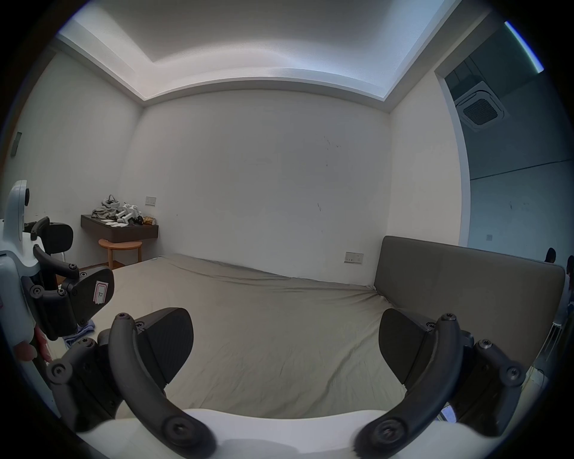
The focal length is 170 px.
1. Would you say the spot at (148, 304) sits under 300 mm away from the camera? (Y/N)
N.
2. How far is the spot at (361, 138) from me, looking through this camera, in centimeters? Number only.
139.4
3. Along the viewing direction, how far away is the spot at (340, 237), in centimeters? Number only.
144.1
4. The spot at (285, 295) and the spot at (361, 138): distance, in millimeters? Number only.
1547
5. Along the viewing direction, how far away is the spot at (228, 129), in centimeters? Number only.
142.0
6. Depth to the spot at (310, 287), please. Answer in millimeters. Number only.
1266
